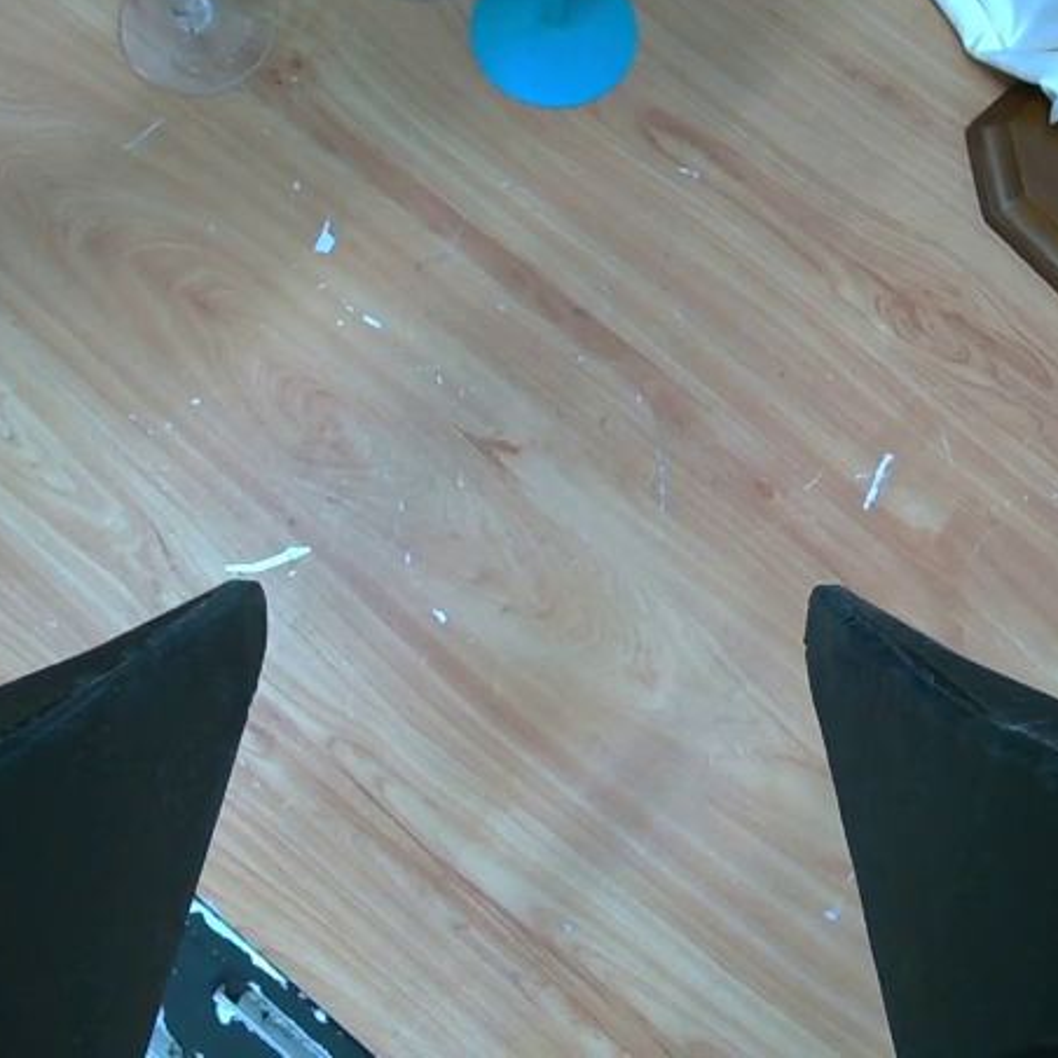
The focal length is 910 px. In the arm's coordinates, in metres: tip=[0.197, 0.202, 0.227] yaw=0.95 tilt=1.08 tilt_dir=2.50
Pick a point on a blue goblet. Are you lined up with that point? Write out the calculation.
Blue goblet: at (555, 33)
Spot straight below the gripper: (530, 653)
Offset right in the image ≈ 0.008 m
Offset up in the image ≈ 0.269 m
Image right, in the arm's axes = (cos(yaw), sin(yaw)) = (cos(0.95), sin(0.95)) = (0.582, 0.813)
Image up, in the arm's axes = (-sin(yaw), cos(yaw)) = (-0.813, 0.582)
Move = offset right × image right + offset up × image up = 0.008 × (0.582, 0.813) + 0.269 × (-0.813, 0.582) = (-0.214, 0.163) m
New position = tip + move = (0.197, 0.202) + (-0.214, 0.163) = (-0.017, 0.365) m
Length of the move = √((-0.214)² + 0.163²) = 0.269 m
Lined up (within 0.02 m)? 0.269 ≥ 0.02, so no
